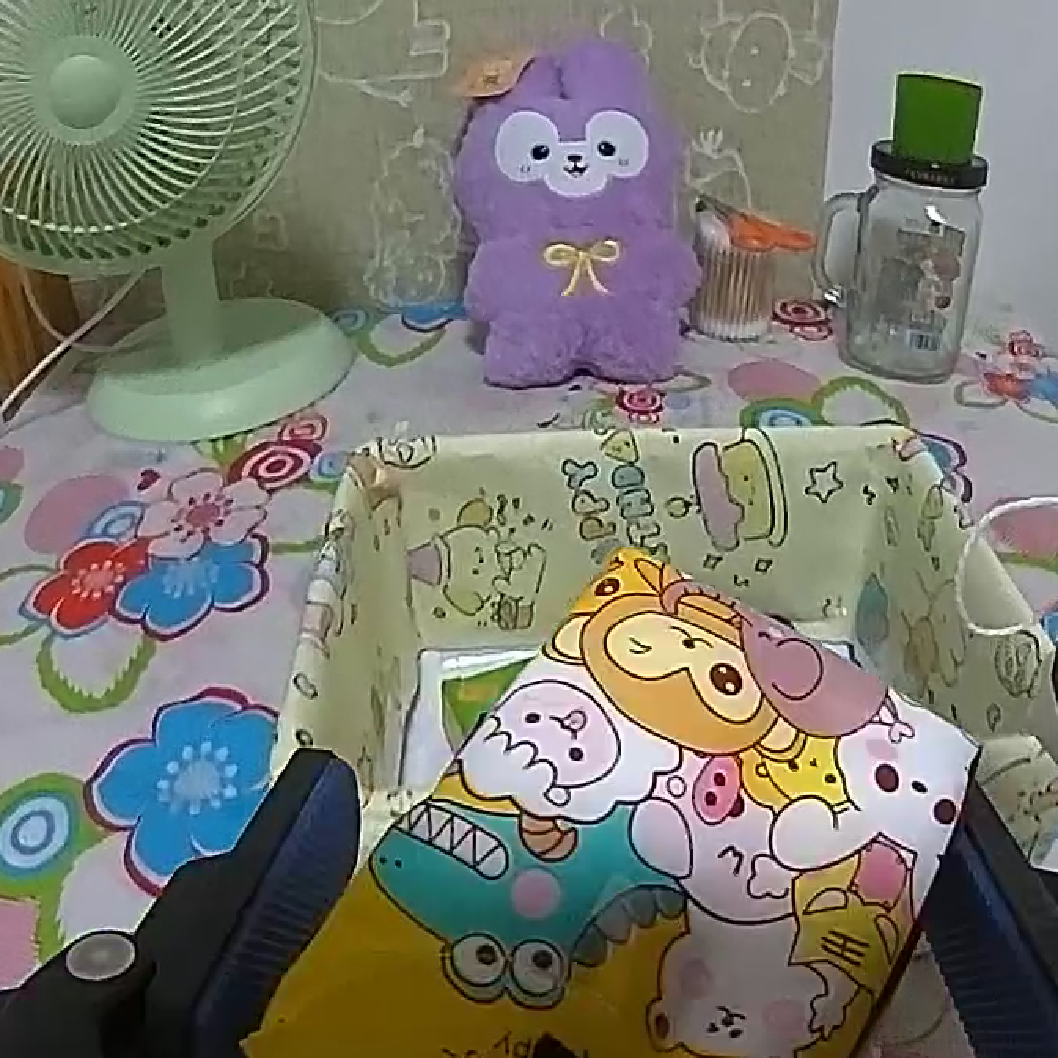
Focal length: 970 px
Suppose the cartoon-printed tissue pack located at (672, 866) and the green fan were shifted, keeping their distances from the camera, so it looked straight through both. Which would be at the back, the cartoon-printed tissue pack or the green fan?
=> the green fan
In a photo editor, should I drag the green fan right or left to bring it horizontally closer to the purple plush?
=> right
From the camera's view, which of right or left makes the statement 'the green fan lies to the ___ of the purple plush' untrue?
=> right
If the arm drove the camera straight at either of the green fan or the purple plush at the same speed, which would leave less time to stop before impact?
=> the green fan
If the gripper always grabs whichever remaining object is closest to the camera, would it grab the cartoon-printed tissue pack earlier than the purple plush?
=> yes
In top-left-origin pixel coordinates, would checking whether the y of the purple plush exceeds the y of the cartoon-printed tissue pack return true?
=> no
